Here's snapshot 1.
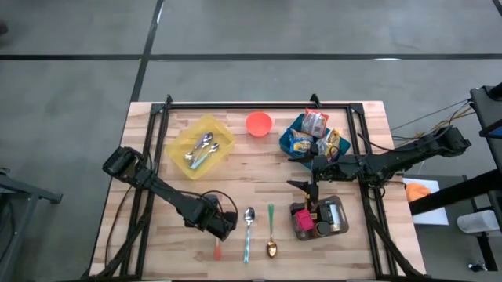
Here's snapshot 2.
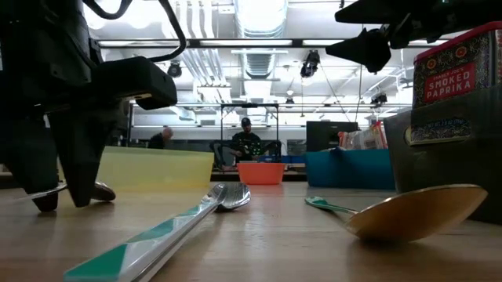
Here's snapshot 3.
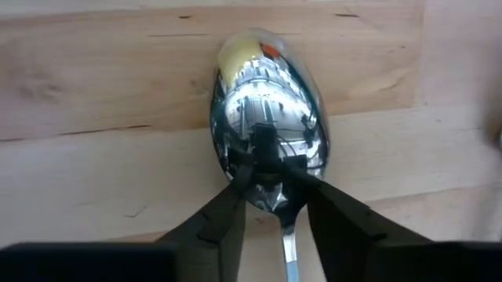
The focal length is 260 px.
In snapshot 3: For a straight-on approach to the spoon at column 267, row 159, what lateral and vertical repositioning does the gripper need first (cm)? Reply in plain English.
Lining up the fingers on the spoon at column 267, row 159 means moving them 1 cm left and 2 cm up.
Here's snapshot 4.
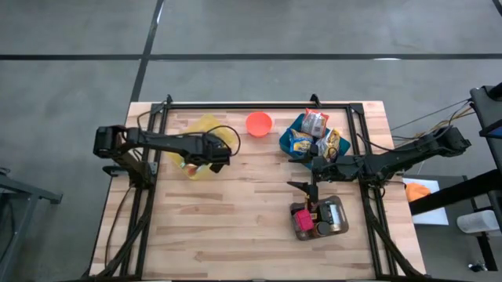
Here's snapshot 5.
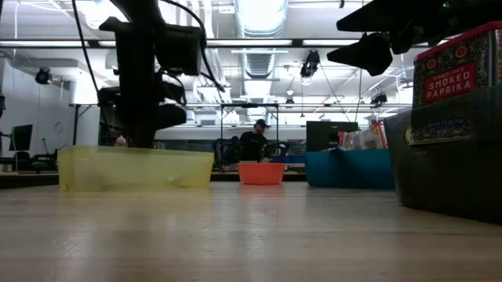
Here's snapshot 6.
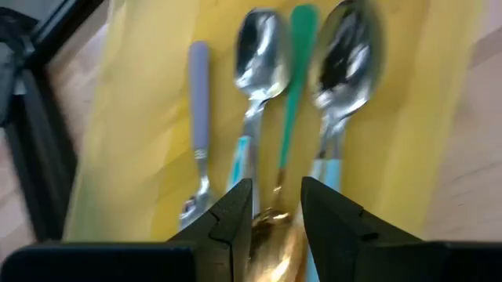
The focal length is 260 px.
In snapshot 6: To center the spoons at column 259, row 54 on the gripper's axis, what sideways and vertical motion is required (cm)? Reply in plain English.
Getting the TCP in line with the spoons at column 259, row 54 takes 1 cm left and 5 cm up.
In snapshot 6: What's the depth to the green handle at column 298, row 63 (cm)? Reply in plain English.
The depth at the green handle at column 298, row 63 is 17 cm.
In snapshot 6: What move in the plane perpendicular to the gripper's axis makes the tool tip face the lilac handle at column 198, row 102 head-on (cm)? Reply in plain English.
The alignment correction needed for the lilac handle at column 198, row 102 in the gripper's frame is 5 cm left and 2 cm up.
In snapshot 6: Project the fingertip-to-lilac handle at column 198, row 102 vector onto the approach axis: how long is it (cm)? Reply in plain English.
Along the tool axis, the lilac handle at column 198, row 102 sits beyond the tool tip by 9 cm.
